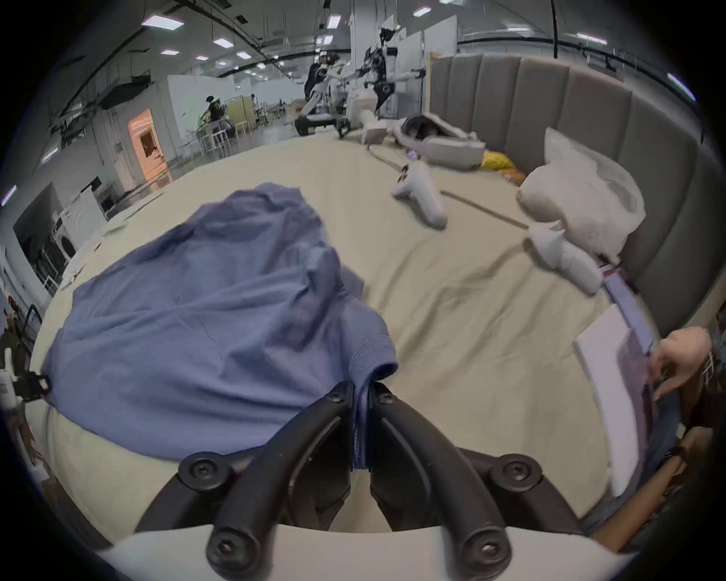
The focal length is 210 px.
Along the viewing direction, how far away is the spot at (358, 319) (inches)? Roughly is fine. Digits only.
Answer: 5
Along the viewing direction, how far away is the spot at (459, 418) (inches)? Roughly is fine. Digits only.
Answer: 5
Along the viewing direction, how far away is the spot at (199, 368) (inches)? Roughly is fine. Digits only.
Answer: 5
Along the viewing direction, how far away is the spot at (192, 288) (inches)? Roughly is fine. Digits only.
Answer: 7
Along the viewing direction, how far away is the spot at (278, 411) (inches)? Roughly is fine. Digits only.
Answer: 5
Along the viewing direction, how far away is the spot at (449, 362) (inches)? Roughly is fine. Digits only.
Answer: 6
